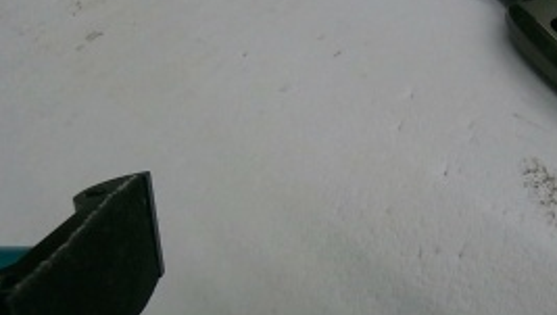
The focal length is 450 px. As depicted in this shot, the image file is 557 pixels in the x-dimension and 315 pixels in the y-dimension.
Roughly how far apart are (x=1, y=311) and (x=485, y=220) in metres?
0.142

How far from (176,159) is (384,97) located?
0.299ft

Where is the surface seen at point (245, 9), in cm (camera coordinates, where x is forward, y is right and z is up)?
(24.3, -1.7, 7.8)

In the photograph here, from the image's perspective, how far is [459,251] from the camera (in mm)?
147

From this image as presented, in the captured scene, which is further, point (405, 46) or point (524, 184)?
point (405, 46)

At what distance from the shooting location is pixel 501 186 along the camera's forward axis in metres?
0.158

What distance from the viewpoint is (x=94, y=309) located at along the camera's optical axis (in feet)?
0.241

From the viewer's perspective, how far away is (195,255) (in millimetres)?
161

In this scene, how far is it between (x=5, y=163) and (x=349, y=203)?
144mm

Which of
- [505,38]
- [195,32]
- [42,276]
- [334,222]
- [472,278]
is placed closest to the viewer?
[42,276]

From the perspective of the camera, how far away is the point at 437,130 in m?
0.178

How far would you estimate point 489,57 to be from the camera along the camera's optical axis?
0.199 metres

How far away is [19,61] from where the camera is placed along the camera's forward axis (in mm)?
241

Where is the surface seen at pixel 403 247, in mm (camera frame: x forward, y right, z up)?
(150, 43, -31)

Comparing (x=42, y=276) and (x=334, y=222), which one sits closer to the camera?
(x=42, y=276)

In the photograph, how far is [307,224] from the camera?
16.2 cm

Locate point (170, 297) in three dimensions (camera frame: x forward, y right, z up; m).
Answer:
(0.153, -0.035, -0.047)

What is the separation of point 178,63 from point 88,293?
166 mm

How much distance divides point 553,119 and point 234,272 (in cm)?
13.8

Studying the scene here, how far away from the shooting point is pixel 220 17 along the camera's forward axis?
24.2 centimetres

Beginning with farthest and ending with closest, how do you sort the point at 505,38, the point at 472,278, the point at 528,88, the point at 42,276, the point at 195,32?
the point at 195,32 → the point at 505,38 → the point at 528,88 → the point at 472,278 → the point at 42,276

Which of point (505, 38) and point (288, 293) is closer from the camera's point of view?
point (288, 293)

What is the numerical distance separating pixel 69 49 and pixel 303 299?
7.04 inches
